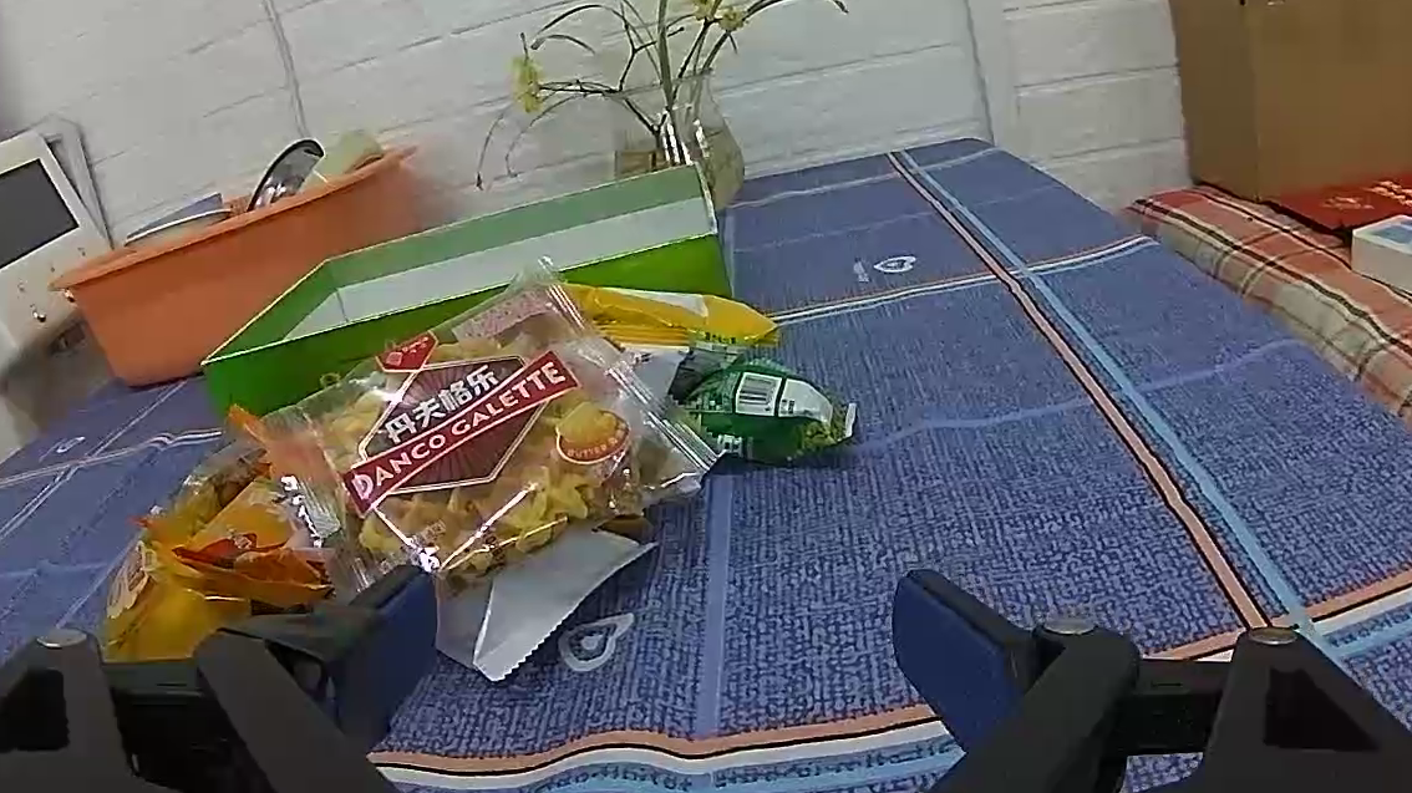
Input: How far off is the green box at 329,336 from the green packet at 765,415, in mm? Reply in plain English.
Output: 221 millimetres or so.
Input: Wider than 20 millimetres? I mean the green packet. (Y/N)
Output: Y
Input: Need the closer of the green box at 329,336 and the green packet to the camera. Reply in plain English.
Output: It's the green packet.
Input: The green packet — real length, in mm? Reply in plain English.
Output: Looks like 53 millimetres.
